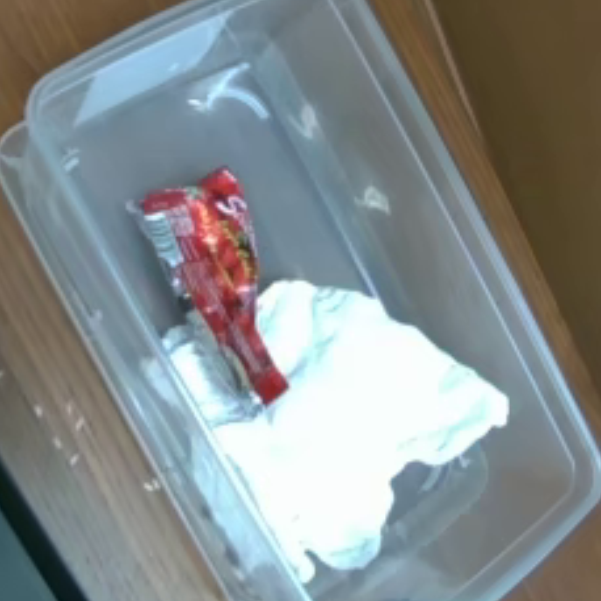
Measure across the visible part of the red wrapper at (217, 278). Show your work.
Physical size ≈ 12.7 cm
Edges: (183, 187), (265, 403)
Apparent size = sqrt((265 - 183)^2 + (403 - 187)^2) = 231 px
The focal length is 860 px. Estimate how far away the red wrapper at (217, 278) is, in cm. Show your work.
Distance = focal length * physical size / apparent size = 860 * 12.7 / 231 = 47.3 cm
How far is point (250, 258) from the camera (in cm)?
47.1
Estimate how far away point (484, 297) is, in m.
0.457
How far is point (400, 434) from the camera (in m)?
0.480
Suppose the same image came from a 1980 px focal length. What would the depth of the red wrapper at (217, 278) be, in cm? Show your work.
Distance = focal length * physical size / apparent size = 1980 * 12.7 / 231 = 108.9 cm
